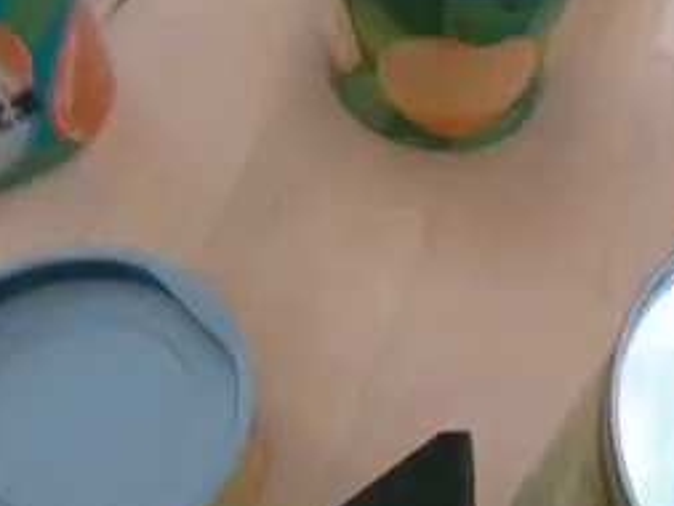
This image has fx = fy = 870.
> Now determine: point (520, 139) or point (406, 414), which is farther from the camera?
point (520, 139)
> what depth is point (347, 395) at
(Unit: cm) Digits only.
20.2
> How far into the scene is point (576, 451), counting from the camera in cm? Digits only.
11.9
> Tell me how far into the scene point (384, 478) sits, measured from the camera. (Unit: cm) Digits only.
9.0
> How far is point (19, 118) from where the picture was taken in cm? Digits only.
21.7
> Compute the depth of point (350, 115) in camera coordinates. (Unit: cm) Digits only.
24.4
